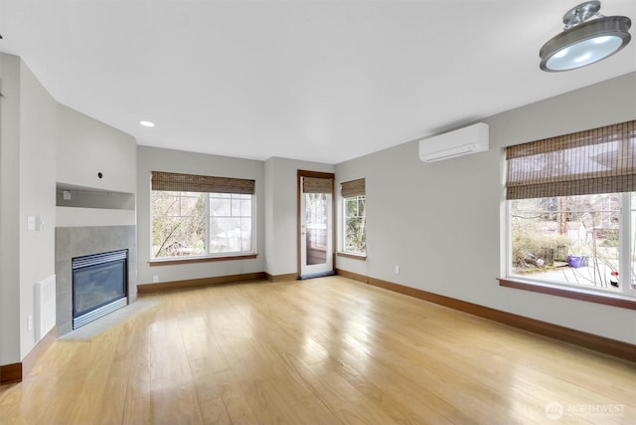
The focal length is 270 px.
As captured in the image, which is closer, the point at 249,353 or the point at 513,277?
the point at 249,353

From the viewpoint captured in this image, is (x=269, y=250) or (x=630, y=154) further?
(x=269, y=250)

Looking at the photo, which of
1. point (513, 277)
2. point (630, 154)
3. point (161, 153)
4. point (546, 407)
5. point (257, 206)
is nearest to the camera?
point (546, 407)

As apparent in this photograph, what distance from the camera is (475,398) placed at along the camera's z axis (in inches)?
72.9

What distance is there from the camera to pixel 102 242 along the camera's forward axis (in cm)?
345

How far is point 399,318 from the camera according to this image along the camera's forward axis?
3324mm

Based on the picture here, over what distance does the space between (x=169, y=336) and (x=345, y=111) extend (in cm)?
306

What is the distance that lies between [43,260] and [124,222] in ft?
4.91

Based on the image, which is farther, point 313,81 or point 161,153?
point 161,153

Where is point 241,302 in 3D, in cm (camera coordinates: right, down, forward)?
(-111, 131, 399)

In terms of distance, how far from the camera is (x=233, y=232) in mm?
5383

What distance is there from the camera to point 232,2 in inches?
59.4

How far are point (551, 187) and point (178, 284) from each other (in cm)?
542

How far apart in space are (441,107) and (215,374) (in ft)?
11.0

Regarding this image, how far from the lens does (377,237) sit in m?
4.94

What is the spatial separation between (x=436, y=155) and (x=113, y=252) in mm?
4534

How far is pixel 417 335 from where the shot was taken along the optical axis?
285cm

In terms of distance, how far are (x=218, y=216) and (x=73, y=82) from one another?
3.06m

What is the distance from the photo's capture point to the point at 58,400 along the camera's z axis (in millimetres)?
1859

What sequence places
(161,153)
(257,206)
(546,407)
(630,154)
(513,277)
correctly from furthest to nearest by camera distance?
(257,206) → (161,153) → (513,277) → (630,154) → (546,407)

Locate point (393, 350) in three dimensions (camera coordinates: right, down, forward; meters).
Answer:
(0.70, 1.28, 2.53)

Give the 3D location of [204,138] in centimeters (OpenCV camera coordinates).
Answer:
(-171, -111, 410)

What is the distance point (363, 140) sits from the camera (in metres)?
4.28
